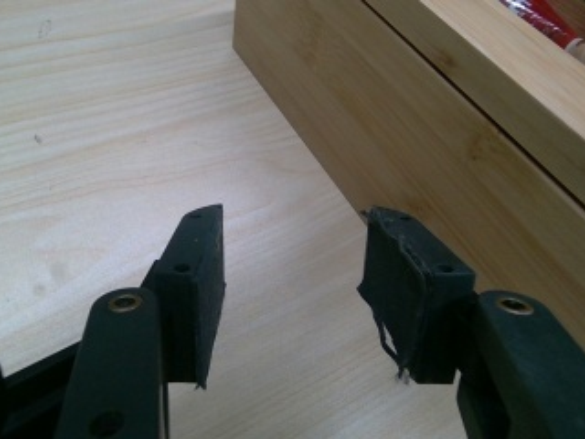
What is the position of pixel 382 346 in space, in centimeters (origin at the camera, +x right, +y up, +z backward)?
(3.2, -4.5, -14.2)

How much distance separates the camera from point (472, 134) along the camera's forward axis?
0.375 ft

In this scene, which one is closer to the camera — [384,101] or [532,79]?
[532,79]

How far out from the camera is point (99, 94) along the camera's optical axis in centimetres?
19.0

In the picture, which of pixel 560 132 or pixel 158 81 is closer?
pixel 560 132

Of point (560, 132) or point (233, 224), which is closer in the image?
point (560, 132)

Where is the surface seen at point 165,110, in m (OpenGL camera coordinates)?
(-0.063, 0.054, -0.191)

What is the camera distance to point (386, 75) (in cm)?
13.4

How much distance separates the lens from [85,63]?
19.9 cm

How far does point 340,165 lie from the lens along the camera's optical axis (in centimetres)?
17.6

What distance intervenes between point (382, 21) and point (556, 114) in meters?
0.059

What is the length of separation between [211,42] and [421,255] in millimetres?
193

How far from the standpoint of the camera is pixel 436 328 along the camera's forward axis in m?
0.077

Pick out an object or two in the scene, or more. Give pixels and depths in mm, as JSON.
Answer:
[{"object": "box", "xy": [425, 156], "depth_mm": 132}]

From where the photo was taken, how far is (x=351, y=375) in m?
0.142

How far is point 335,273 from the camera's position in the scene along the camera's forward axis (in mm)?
162

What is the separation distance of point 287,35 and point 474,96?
93mm

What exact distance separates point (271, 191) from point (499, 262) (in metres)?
0.093
